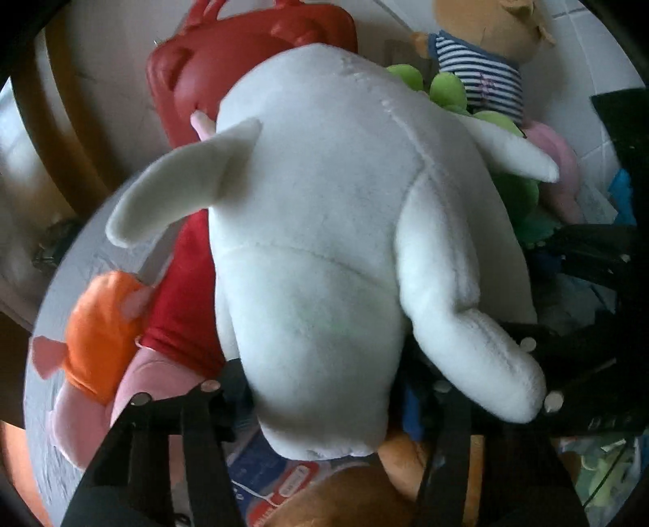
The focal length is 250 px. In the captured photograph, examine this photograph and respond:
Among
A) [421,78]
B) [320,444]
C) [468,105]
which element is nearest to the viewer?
[320,444]

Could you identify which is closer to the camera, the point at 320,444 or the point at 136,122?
the point at 320,444

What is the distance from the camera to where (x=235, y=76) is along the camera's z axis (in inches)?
8.31

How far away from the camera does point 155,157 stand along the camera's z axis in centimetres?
43.4

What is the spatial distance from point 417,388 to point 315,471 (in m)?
0.100

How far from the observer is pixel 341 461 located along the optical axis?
0.393ft

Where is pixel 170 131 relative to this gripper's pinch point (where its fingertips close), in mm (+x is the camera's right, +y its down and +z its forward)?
(-226, -245, 144)

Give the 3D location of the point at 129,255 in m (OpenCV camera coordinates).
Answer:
(-0.263, -0.025, 0.261)

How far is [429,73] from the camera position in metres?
0.284

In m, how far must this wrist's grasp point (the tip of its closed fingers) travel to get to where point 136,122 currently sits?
0.588

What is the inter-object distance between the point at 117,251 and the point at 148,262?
8.9cm

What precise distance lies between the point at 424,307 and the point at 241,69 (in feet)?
1.012

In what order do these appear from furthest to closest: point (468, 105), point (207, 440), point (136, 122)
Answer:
point (136, 122)
point (468, 105)
point (207, 440)

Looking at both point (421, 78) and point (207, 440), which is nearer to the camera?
point (207, 440)

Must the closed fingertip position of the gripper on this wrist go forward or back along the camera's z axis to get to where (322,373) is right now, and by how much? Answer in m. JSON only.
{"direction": "back", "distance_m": 0.056}

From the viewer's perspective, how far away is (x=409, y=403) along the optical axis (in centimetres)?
7.4

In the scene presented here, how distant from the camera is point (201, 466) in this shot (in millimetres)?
42

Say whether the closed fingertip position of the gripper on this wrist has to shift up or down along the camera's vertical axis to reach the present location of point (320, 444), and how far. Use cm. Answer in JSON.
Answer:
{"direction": "down", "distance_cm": 2.6}

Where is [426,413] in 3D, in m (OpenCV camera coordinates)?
(0.033, 0.045, 0.067)

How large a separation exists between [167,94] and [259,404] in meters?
0.369

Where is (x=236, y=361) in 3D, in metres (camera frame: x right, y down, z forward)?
(-0.037, 0.036, 0.096)

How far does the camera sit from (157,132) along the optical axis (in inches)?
15.16

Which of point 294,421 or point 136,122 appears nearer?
point 294,421

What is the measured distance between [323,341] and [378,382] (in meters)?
0.026

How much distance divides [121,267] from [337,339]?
32.5 centimetres

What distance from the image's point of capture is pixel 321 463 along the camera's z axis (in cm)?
12.0

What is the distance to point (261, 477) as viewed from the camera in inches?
4.47
